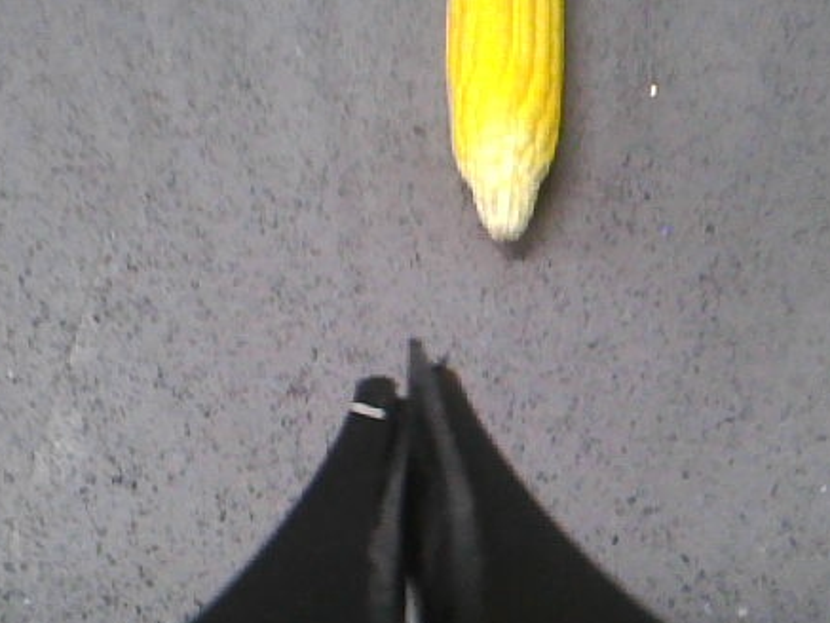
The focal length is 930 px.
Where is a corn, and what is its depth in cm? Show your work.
Position in the image: (504, 0)
Edges: (447, 75), (563, 75)
Span in pixels = 563 - 447 = 116 px
Actual span ≈ 4.7 cm
Distance = focal length * actual span / span in pixels = 930 * 4.7 / 116 = 37.7 cm
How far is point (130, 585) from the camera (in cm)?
28.3
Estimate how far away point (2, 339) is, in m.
0.343
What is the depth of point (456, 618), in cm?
6.7
